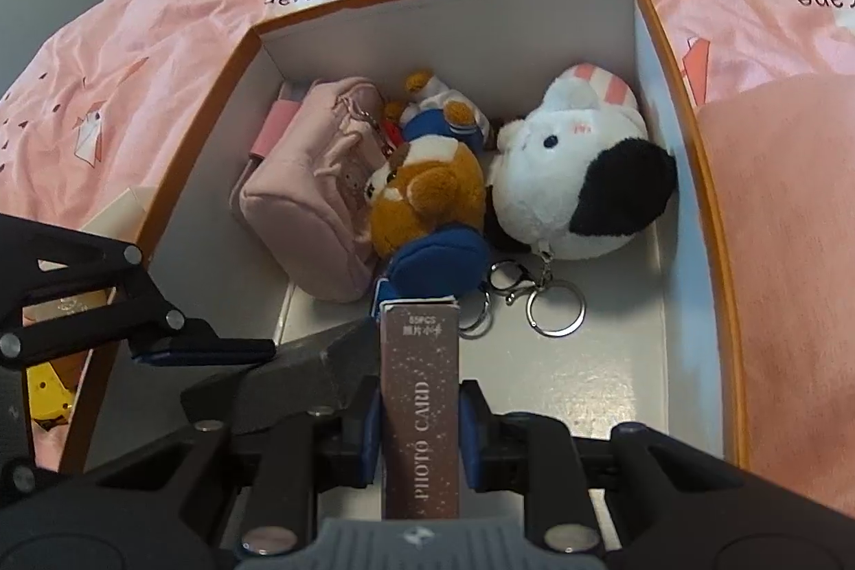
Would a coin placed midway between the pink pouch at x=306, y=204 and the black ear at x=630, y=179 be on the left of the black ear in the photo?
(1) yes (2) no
(1) yes
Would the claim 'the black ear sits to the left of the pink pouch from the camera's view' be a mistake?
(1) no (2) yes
(2) yes
